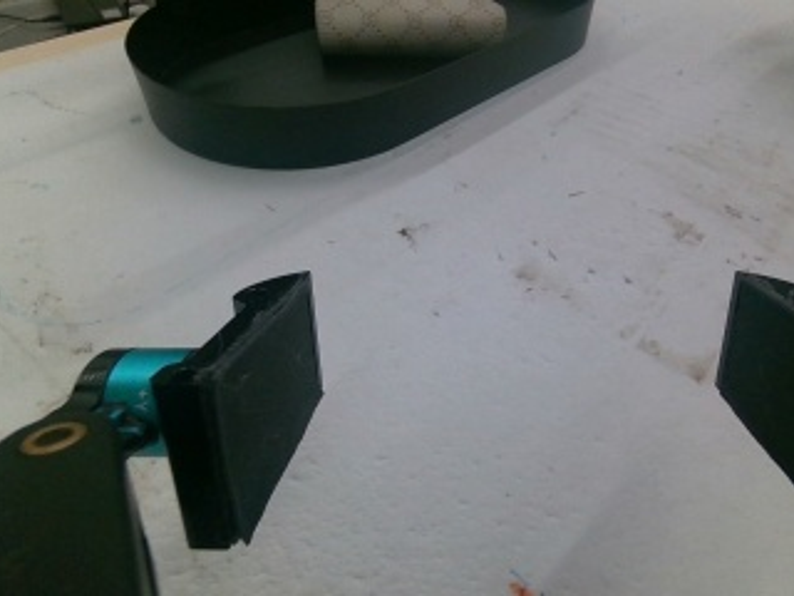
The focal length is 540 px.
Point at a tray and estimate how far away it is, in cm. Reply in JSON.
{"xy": [361, 115], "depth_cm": 23.5}
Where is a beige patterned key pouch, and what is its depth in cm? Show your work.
Location: (368, 28)
Edges: (318, 28), (504, 28)
Size in pixels = 504 - 318 = 186 px
Physical size ~ 10.5 cm
Depth = focal length * physical size / size in pixels = 540 * 10.5 / 186 = 30.5 cm
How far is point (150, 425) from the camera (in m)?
0.07
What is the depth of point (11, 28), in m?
1.64
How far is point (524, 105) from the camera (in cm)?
29.8
